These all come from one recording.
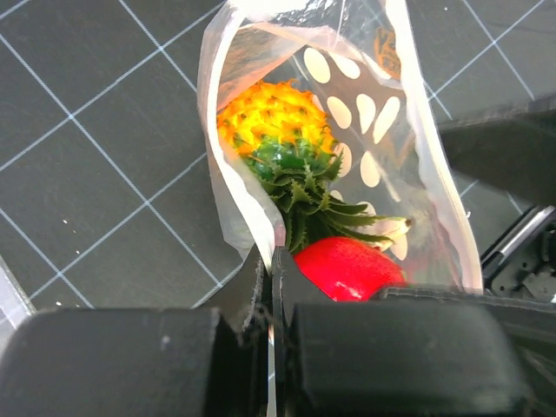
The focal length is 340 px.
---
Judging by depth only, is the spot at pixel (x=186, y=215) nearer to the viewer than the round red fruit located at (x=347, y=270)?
Nope.
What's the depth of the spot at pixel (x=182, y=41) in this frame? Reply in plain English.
Its depth is about 34 cm.
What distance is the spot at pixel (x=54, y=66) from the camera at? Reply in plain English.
That's 32 cm.
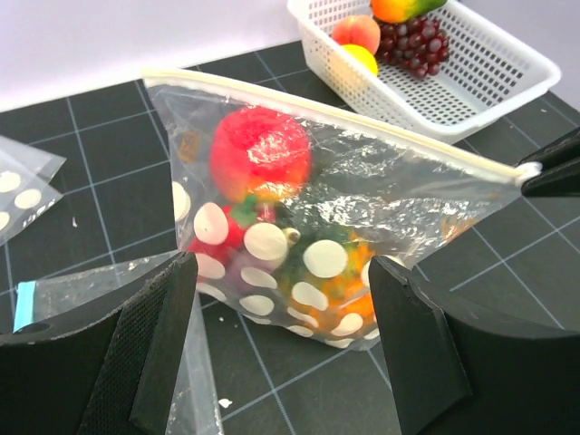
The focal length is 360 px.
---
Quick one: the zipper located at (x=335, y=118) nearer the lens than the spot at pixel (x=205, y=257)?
Yep.
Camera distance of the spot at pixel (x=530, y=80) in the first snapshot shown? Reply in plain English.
Roughly 41 cm from the viewpoint.
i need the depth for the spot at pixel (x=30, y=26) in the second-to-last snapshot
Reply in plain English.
The spot at pixel (x=30, y=26) in the second-to-last snapshot sits about 32 cm away.
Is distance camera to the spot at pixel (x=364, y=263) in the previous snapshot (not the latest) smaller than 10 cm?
Nope.
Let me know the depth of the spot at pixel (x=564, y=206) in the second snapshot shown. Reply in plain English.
Maybe 49 cm.
